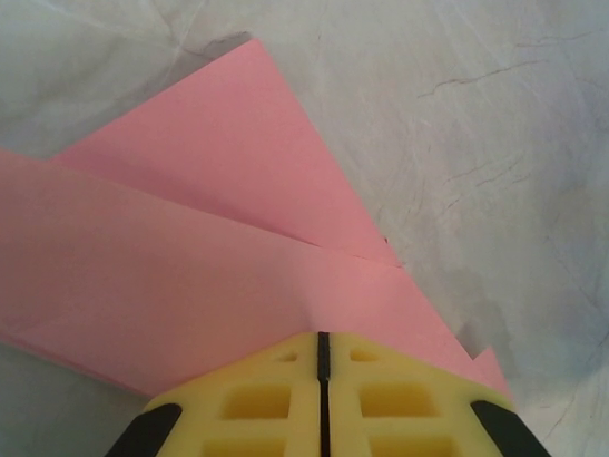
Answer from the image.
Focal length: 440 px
### Looking down the gripper's axis, how far ahead of the tips is the pink paper located at column 226, row 145, in cm? Format: JSON
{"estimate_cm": 1.4}

### How much should the claw move across and up or down to aim at the pink paper located at column 226, row 145, in cm? Format: JSON Count left and down as positive.
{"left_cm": 1.9, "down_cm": -4.2}

